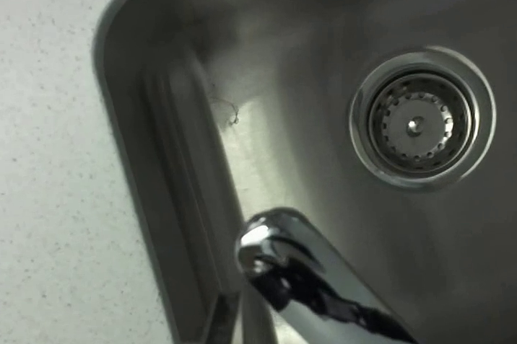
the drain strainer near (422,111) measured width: 11.5 cm.
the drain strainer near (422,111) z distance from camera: 44.5 cm.
